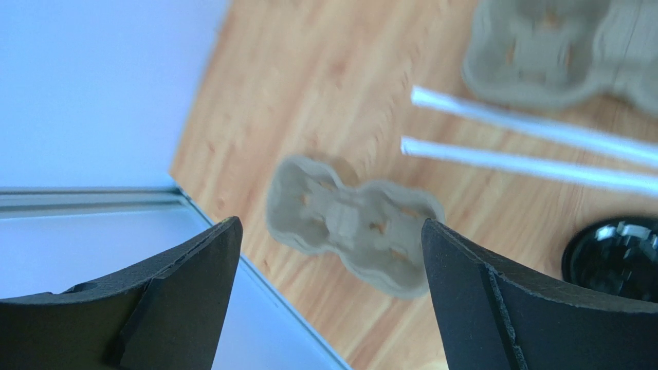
closest to end effector among the loose black lid seen at column 617, row 258 and the cardboard cup carrier seen at column 355, row 224 ... the cardboard cup carrier
